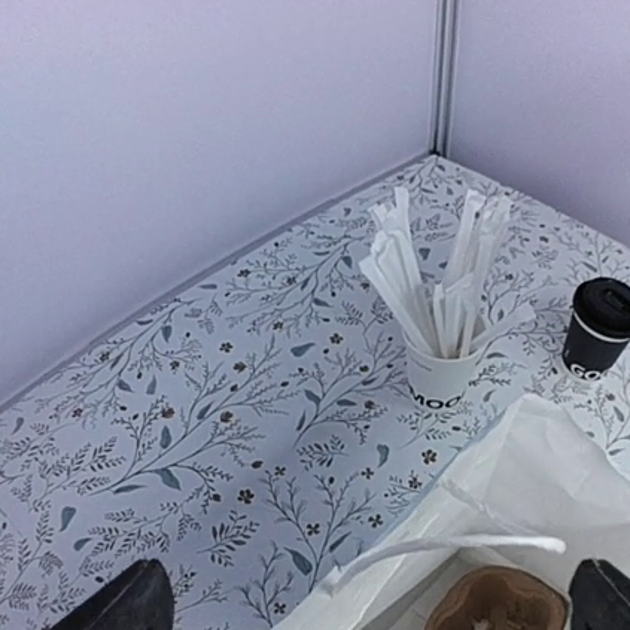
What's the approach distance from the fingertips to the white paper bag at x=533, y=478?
15.4 centimetres along the approach axis.
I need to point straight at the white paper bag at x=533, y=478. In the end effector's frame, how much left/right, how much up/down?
The in-plane displacement from the gripper axis to the white paper bag at x=533, y=478 amounts to 9.5 centimetres to the right and 10.7 centimetres down.
